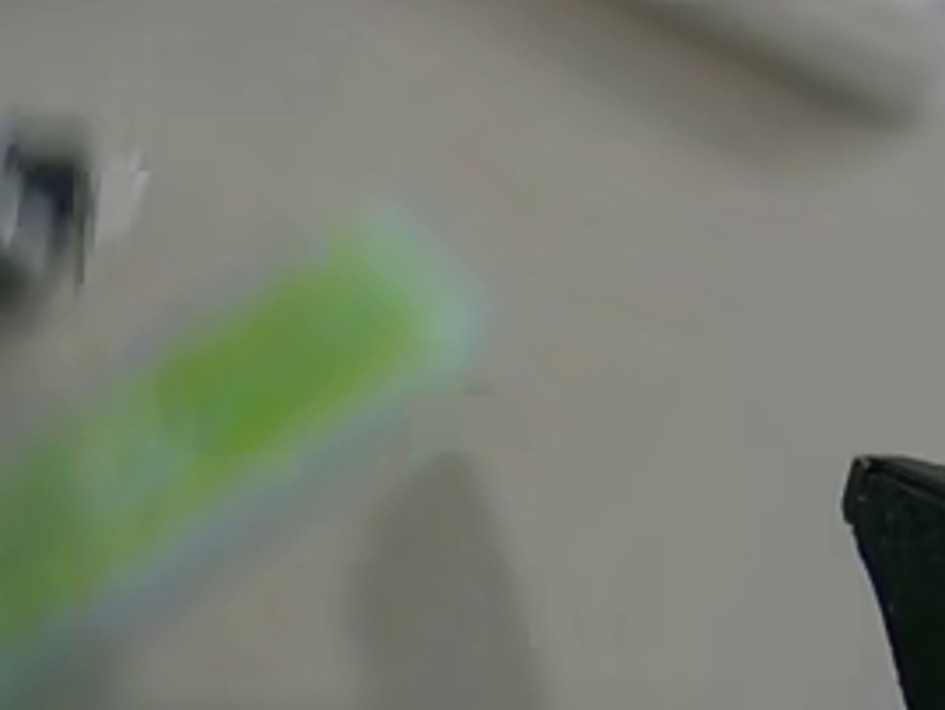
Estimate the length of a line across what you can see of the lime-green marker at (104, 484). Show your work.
Physical size ≈ 2.3 cm
Edges: (54, 422), (177, 575)
Apparent size = √((177 - 54)² + (575 - 422)²) = 196 px
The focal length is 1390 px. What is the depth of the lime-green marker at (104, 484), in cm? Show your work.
Depth = focal length · physical size / apparent size = 1390 · 2.3 / 196 = 16.3 cm
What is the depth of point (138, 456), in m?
0.155
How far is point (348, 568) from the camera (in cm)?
15.0
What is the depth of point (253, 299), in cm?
16.6
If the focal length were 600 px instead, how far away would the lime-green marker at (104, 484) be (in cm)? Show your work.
Depth = focal length · physical size / apparent size = 600 · 2.3 / 196 = 7.0 cm
